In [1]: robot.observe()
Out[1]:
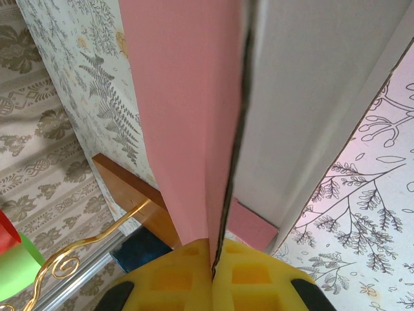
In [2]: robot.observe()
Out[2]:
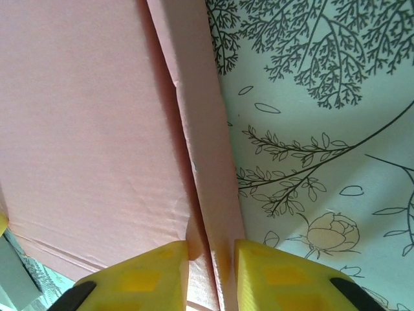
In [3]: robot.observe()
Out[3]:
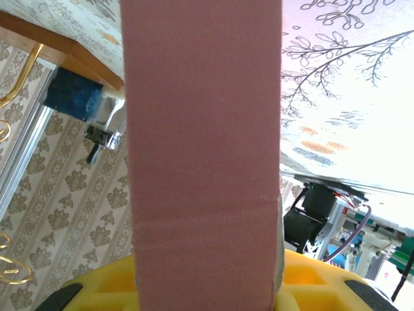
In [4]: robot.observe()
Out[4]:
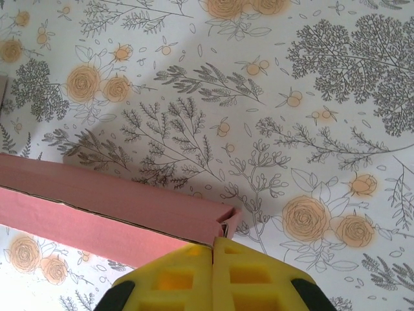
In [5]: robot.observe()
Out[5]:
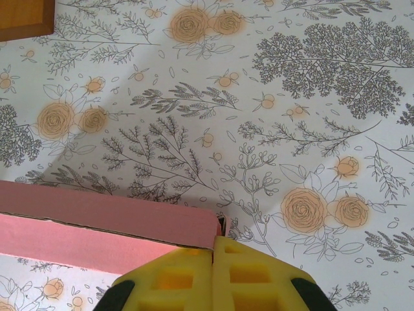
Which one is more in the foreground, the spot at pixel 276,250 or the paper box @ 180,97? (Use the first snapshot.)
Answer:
the paper box @ 180,97
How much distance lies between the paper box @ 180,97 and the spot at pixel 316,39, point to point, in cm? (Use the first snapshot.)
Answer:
9.0 cm
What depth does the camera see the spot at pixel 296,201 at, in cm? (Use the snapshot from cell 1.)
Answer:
18.1 cm
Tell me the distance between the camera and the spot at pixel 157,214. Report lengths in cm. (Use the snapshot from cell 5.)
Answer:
9.3 cm
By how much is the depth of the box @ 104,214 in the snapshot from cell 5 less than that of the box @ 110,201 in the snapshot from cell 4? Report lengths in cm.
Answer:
2.3 cm
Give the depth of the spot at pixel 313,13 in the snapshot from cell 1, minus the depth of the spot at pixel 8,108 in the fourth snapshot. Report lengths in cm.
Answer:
-17.9 cm
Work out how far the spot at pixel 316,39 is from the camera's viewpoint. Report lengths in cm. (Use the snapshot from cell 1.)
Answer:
11.2 cm
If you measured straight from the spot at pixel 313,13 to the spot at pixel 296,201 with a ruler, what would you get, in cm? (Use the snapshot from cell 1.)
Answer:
12.1 cm
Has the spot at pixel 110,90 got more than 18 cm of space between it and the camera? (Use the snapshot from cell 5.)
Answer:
yes
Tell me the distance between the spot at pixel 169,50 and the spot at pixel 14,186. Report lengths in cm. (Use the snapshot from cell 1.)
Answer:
47.2 cm
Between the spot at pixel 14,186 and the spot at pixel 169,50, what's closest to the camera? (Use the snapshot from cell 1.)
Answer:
the spot at pixel 169,50
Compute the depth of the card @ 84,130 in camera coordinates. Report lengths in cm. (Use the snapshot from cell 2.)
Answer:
10.9 cm
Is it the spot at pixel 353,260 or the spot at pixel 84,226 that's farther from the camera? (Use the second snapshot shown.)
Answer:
the spot at pixel 84,226
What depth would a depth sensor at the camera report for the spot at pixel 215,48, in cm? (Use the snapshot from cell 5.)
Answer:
26.2 cm
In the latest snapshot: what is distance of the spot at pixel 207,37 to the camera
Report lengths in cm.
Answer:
26.5 cm
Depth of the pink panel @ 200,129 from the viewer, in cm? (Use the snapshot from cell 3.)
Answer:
4.8 cm
